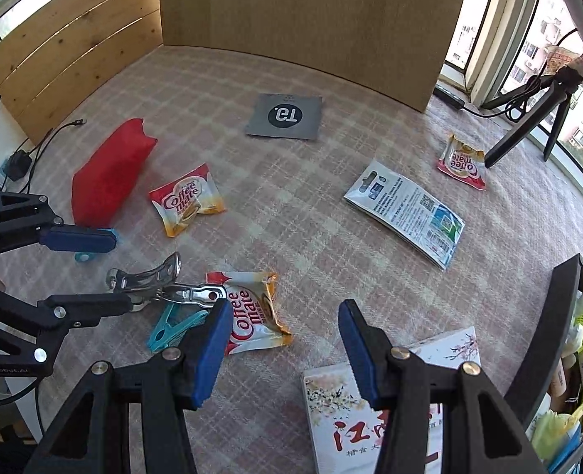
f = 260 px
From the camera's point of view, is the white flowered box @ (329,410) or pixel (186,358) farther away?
white flowered box @ (329,410)
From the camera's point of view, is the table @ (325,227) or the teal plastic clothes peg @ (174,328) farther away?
table
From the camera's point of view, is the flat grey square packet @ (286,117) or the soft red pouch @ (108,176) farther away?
flat grey square packet
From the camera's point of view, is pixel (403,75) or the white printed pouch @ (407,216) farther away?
pixel (403,75)
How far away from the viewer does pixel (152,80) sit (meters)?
0.323
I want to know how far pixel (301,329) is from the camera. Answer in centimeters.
17.1
